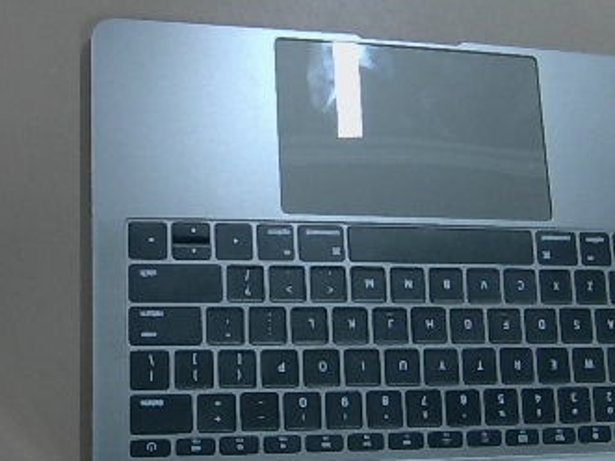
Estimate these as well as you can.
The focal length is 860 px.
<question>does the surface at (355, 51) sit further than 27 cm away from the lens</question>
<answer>yep</answer>
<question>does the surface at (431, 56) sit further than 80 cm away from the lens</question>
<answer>nope</answer>
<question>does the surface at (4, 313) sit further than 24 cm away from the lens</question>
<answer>yep</answer>
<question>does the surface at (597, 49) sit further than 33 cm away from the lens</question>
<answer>yep</answer>
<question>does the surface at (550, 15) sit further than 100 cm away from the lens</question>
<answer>nope</answer>
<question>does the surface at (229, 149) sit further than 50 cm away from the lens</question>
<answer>nope</answer>
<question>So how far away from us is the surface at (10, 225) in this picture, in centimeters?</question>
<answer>about 35.9 cm</answer>
